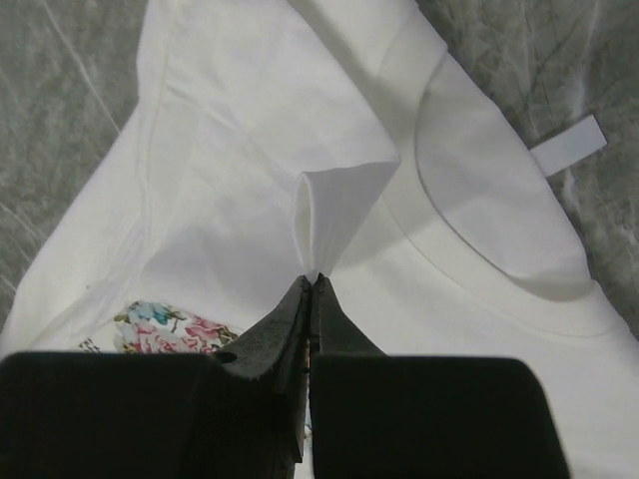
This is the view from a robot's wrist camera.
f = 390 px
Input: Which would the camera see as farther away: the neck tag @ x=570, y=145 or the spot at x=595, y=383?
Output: The spot at x=595, y=383 sits farther back.
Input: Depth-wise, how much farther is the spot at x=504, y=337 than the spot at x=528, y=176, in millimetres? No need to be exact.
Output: 35 mm.
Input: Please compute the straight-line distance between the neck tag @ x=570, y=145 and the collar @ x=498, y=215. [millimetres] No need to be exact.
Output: 43 mm or so.
